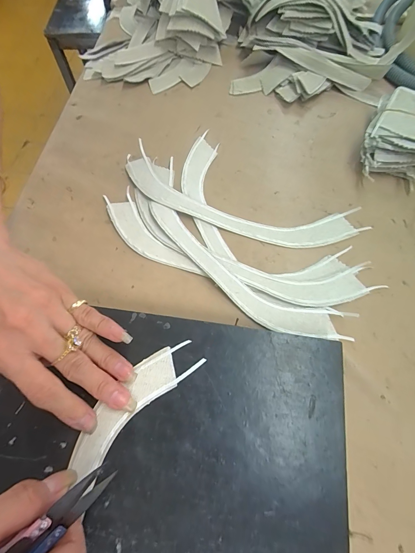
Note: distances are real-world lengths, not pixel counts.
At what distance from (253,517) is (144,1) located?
1.947ft

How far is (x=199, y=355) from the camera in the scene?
0.215 metres

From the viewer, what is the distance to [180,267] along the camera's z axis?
27.1 centimetres

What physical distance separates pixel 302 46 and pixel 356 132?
140mm

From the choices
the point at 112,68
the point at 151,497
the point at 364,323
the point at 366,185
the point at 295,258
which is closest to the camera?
the point at 151,497

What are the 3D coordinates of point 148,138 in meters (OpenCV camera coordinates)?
(-0.072, -0.169, 0.345)

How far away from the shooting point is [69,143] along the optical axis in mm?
344

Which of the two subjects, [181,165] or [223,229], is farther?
[181,165]

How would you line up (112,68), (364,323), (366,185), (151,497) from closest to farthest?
1. (151,497)
2. (364,323)
3. (366,185)
4. (112,68)

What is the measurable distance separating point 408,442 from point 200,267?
8.22 inches

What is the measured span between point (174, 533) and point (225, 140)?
0.366 meters

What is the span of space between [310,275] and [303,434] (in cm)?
13.5

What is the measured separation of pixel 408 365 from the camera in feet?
0.759

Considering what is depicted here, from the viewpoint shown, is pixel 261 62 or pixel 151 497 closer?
pixel 151 497

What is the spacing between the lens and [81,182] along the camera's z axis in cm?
31.3

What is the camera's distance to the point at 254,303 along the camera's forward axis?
25.0cm

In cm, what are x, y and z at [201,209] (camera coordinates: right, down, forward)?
(-0.6, -7.0, 29.4)

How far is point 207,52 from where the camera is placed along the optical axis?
1.326 feet

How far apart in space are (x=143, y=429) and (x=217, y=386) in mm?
58

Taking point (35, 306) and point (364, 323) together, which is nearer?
point (35, 306)

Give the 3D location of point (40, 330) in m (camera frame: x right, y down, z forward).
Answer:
(-0.106, 0.034, 0.179)

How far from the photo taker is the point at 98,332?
7.96 inches

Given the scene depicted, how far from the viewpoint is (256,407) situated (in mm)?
199
